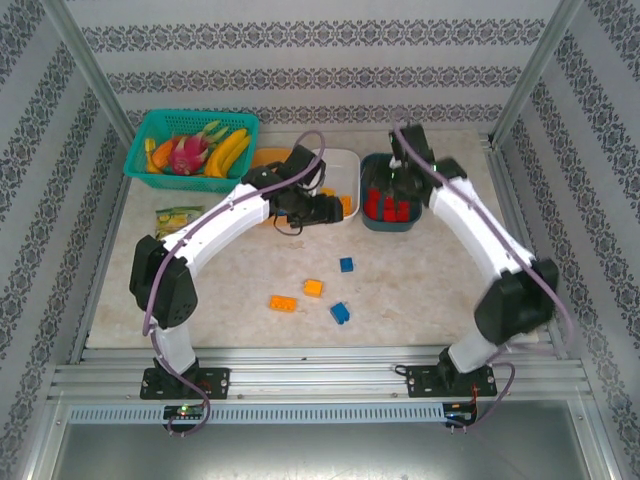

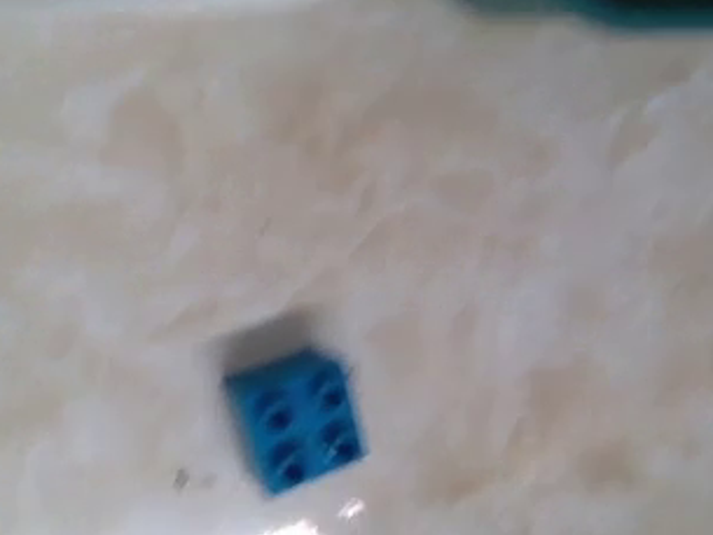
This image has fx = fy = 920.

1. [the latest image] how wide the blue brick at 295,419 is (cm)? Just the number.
3.2
